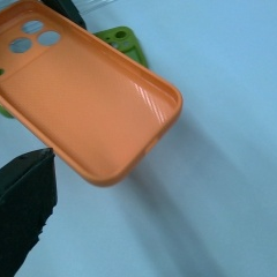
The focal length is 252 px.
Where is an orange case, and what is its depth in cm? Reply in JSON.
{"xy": [71, 97], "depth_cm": 16.3}
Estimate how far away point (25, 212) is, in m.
0.06
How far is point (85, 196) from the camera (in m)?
0.20
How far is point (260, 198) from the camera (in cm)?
18.9
